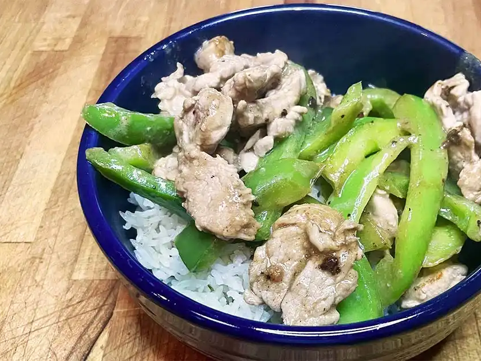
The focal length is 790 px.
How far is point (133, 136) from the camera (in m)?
0.279
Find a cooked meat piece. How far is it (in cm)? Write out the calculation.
Position in the image: (306, 266)
Edge pixels: (283, 322), (334, 211)
Size in pixels = √((334 - 283)² + (322 - 211)²) = 122 px
Real size ≈ 3.8 cm
Distance from the camera = focal length × real size / size in pixels = 790 × 3.8 / 122 = 24.6 cm
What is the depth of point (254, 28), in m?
0.324
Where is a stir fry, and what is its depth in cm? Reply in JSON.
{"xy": [312, 181], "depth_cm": 27.1}
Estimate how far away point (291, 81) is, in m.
0.290
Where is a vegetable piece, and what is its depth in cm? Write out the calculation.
Position in the image: (416, 199)
Edge pixels: (391, 302), (429, 106)
Size in pixels = √((429 - 391)² + (302 - 106)²) = 200 px
Real size ≈ 6.7 cm
Distance from the camera = focal length × real size / size in pixels = 790 × 6.7 / 200 = 26.5 cm
